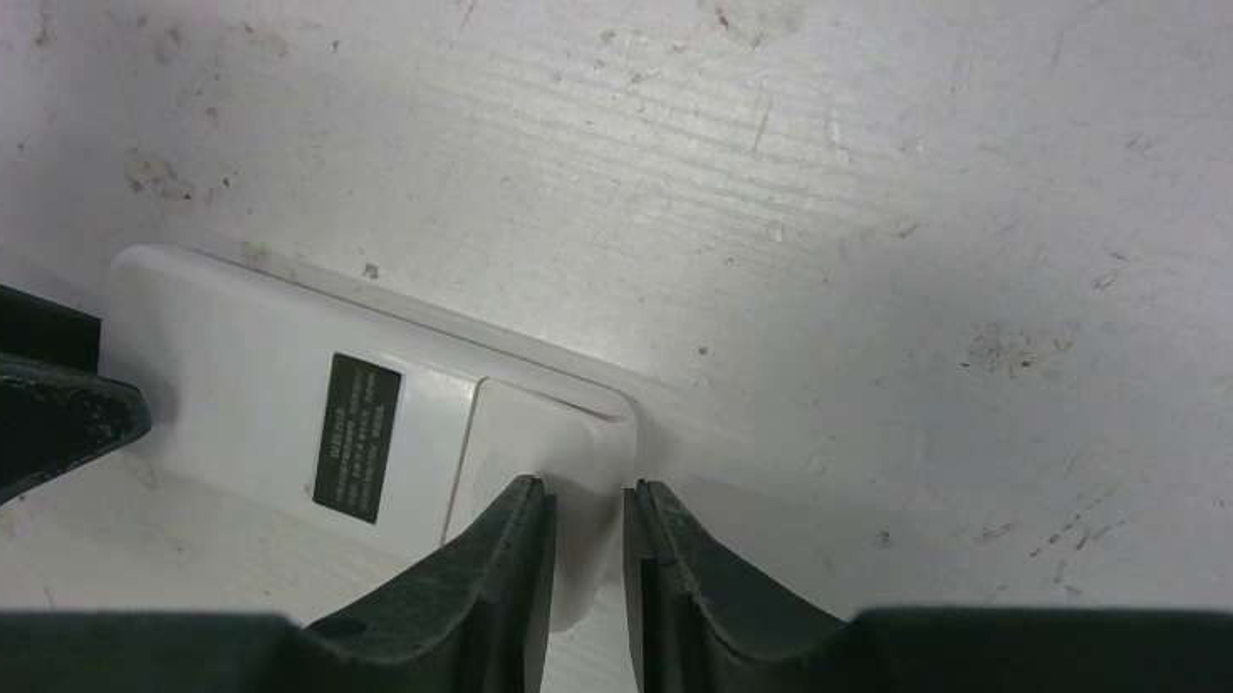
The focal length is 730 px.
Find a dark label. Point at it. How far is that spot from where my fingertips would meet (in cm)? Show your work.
Where the fingertips would meet: at (587, 491), depth: about 14.9 cm
Dark label: at (363, 398), depth: about 16.4 cm
Ahead = object depth - fingertip depth = 16.4 - 14.9 = 1.5 cm
Right of the fingertips: about -5.1 cm
Down from the fingertips: about -1.9 cm
Total distance = sqrt(ahead^2 + right^2 + down^2) = sqrt(1.5^2 + (-5.1)^2 + (-1.9)^2) = 5.6 cm
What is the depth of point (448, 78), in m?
0.162
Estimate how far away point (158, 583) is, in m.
0.212
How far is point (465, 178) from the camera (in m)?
0.165
